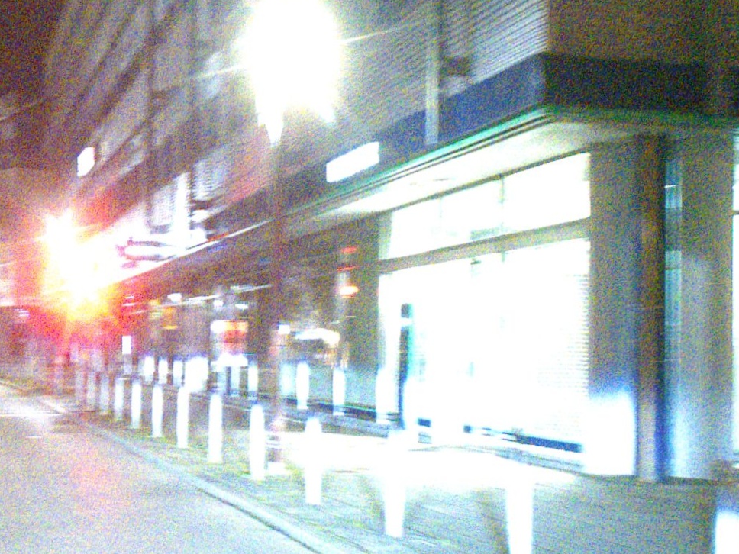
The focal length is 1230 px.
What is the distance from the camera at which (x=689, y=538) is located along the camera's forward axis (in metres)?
9.29

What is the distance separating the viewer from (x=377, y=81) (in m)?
16.7

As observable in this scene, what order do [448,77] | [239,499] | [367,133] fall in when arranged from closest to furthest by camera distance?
[239,499] → [448,77] → [367,133]

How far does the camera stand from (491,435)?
16727mm

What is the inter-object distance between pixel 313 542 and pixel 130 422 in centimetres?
1333

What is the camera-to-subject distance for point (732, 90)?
40.2 ft

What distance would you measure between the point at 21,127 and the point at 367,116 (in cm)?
6040

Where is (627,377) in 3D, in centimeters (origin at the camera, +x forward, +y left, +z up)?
(1381, -280, -105)

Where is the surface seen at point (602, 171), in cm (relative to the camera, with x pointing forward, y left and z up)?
(1392, -253, 109)

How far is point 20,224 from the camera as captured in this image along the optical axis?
231ft

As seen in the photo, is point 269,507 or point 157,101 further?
point 157,101

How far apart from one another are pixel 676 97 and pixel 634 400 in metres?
3.30

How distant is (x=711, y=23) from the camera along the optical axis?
12486mm

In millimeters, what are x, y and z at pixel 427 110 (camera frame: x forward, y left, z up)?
(14882, -679, 1881)

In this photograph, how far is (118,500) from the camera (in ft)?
38.4

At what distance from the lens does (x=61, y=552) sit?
29.0ft

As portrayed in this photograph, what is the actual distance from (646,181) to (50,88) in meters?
52.6

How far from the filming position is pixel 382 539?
8939 mm

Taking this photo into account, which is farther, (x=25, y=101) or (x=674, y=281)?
(x=25, y=101)

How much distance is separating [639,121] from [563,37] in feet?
3.59

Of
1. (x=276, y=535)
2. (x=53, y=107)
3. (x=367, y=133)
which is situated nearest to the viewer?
(x=276, y=535)

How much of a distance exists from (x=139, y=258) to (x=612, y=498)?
20.2 meters

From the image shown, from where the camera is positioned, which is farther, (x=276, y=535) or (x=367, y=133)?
(x=367, y=133)
